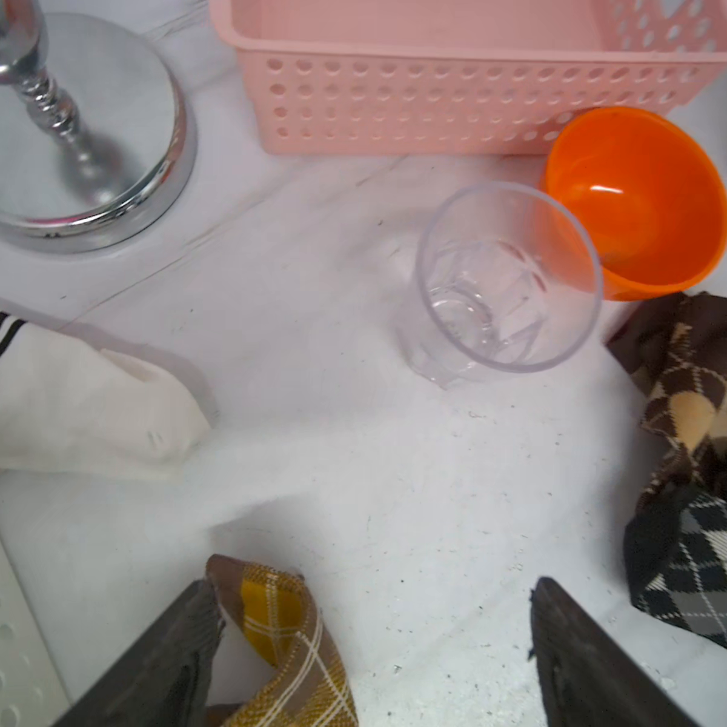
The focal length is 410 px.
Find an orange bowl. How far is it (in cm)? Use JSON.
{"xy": [631, 175], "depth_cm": 26.1}
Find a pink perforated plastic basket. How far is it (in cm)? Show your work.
Pixel: (368, 77)
Endpoints: (243, 77), (715, 77)
Apparent size = 715 - 243 = 472 px
Real size ~ 26.8 cm
Depth = focal length * real size / apparent size = 410 * 26.8 / 472 = 23.3 cm
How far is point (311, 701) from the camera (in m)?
0.168
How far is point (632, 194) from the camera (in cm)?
26.5
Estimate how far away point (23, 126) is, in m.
0.231
